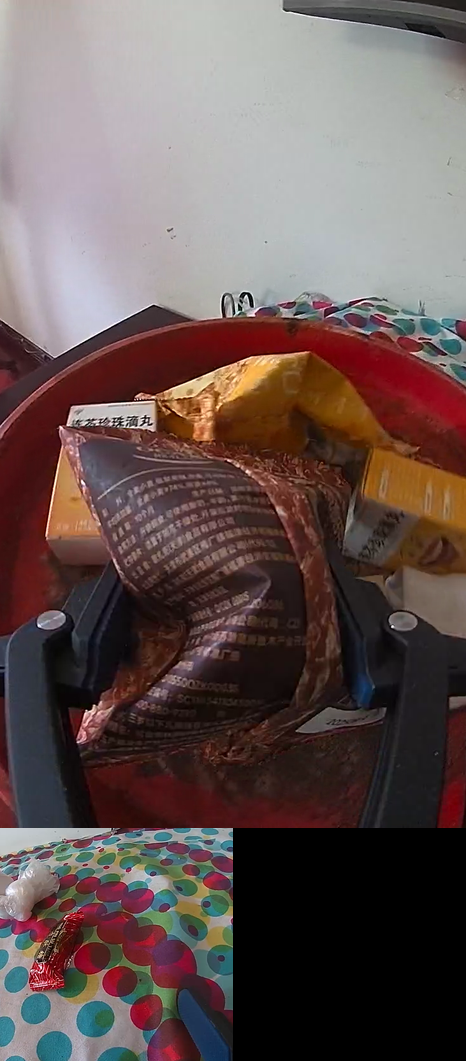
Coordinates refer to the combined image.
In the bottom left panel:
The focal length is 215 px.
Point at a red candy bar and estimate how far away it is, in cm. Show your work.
Location: (56, 956)
Endpoints: (40, 946), (71, 956)
Size in the image = √((71 - 40)² + (956 - 946)²) = 33 px
Physical size ≈ 2.5 cm
Distance = focal length · physical size / size in the image = 215 · 2.5 / 33 = 16.3 cm
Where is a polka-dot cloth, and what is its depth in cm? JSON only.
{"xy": [158, 968], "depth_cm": 13.2}
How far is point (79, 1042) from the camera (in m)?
0.118
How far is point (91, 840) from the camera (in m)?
0.291
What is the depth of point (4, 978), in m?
0.171
